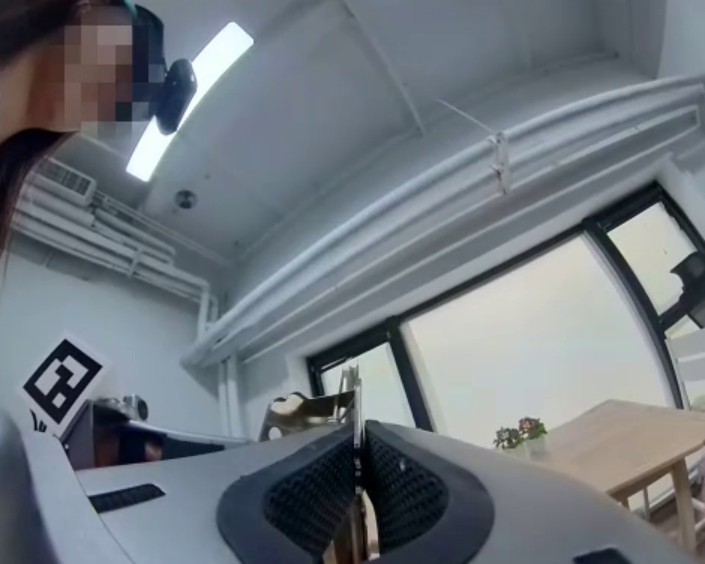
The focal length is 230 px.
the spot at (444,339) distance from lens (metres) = 1.5
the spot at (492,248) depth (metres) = 1.3
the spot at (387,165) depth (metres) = 1.9
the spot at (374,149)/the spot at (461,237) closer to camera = spot at (461,237)
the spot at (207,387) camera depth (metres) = 2.0
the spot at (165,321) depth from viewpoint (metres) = 2.0
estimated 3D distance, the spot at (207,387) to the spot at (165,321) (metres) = 0.8
